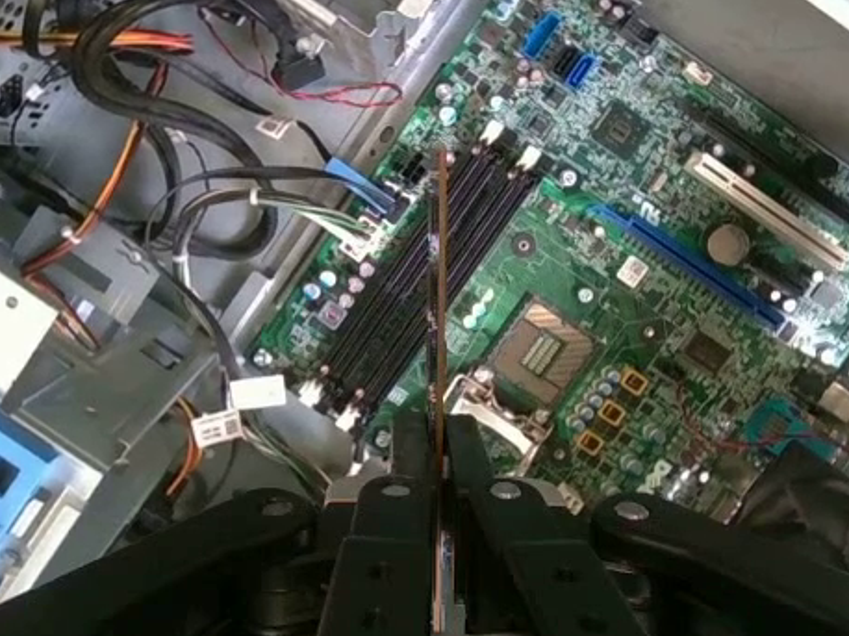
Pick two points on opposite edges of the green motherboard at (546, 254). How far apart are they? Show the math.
Physical size ≈ 23.7 cm
Opposite edges: (391, 148), (800, 427)
Size in the image = √((800 − 391)² + (427 − 148)²) = 495 px
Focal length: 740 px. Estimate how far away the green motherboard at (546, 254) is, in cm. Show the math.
Distance = focal length × physical size / size in the image = 740 × 23.7 / 495 = 35.4 cm
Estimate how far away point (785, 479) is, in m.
0.299
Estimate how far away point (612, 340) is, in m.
0.357
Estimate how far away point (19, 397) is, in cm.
22.2
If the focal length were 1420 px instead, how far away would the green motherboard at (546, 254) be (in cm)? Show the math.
Distance = focal length × physical size / size in the image = 1420 × 23.7 / 495 = 68.0 cm
